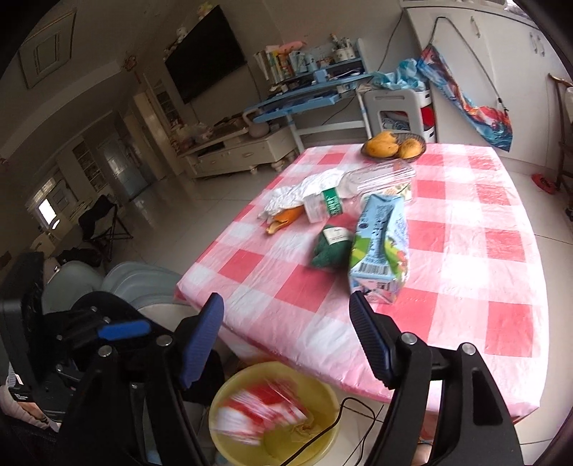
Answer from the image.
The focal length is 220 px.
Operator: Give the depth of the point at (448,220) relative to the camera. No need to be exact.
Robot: The camera is 23 cm from the point at (448,220).
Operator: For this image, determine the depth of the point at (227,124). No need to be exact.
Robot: The point at (227,124) sits about 180 cm away.
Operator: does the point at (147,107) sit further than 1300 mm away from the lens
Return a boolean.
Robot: true
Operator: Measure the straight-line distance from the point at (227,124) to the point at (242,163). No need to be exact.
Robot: roughly 43 cm
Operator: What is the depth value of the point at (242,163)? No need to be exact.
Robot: 189 cm from the camera.
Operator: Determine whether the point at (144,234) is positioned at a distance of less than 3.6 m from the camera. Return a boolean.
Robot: true
